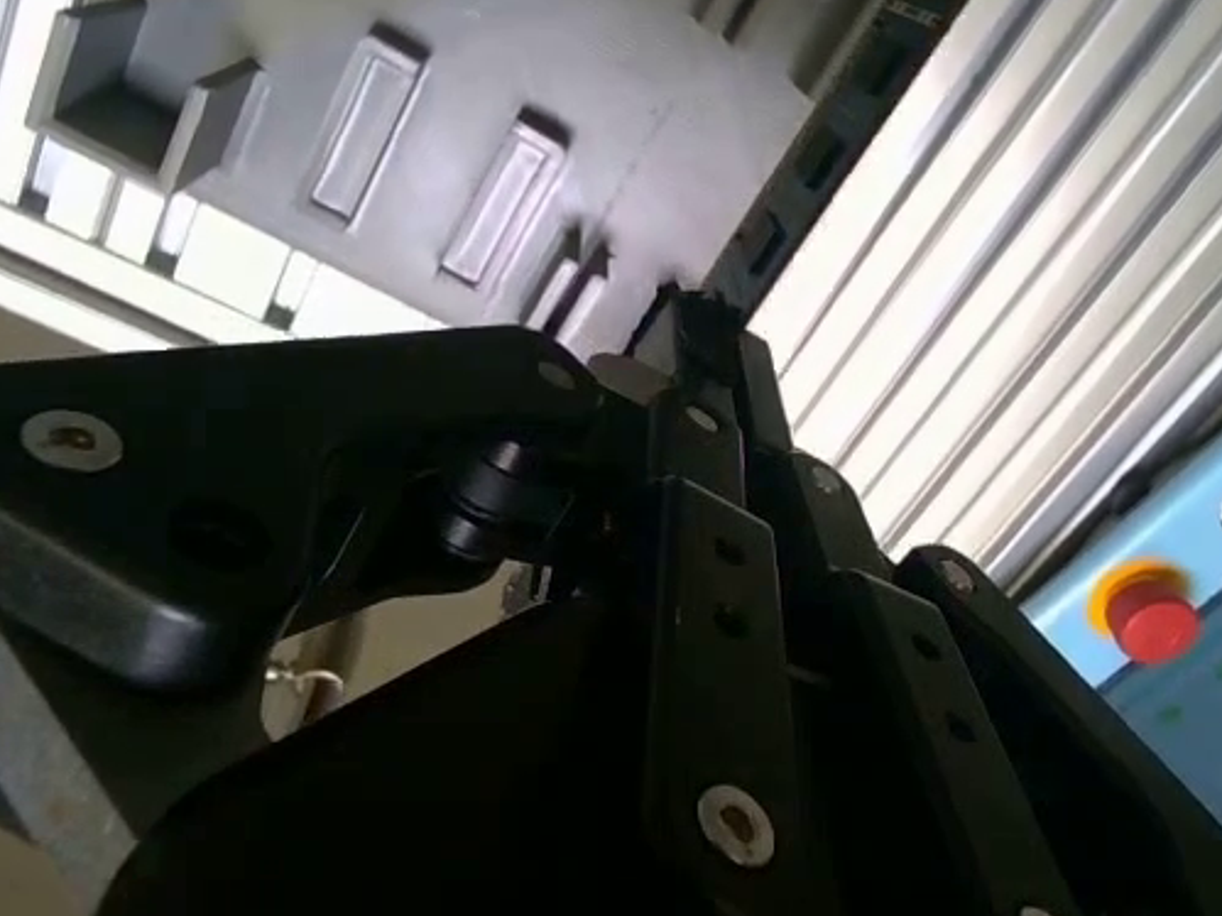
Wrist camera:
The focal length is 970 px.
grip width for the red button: 2.7 cm.
